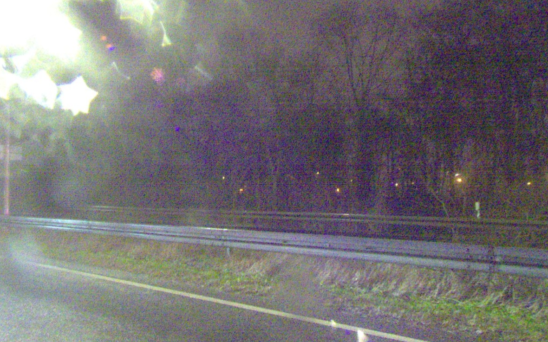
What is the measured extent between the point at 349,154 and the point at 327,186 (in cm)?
1923

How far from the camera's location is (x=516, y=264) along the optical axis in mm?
5357

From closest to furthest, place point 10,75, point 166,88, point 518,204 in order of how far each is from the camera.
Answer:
point 10,75 → point 518,204 → point 166,88

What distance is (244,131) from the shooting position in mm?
24463

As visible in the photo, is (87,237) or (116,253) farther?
(87,237)

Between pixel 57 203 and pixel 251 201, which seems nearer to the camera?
pixel 251 201

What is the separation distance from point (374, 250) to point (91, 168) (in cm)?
3358

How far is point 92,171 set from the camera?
36.5 metres

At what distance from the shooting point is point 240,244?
7.52 metres

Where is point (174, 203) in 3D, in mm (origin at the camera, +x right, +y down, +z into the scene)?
(-7071, 2210, 32451)

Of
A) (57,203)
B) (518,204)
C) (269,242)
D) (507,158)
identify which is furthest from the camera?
(57,203)

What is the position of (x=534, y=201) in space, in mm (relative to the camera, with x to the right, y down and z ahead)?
(8997, 1056, 17306)

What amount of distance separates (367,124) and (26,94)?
112ft

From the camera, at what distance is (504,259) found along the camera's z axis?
544 centimetres

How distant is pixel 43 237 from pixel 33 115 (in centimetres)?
4009

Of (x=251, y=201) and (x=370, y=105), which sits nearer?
(x=251, y=201)

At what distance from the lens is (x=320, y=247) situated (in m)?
6.70

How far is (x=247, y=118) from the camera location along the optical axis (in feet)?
80.9

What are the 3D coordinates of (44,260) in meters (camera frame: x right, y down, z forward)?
(-4.75, 1.80, 9.11)

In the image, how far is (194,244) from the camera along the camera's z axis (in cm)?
810

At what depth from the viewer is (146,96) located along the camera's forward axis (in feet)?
151

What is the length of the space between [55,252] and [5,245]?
2.49 meters

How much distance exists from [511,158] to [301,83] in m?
13.6
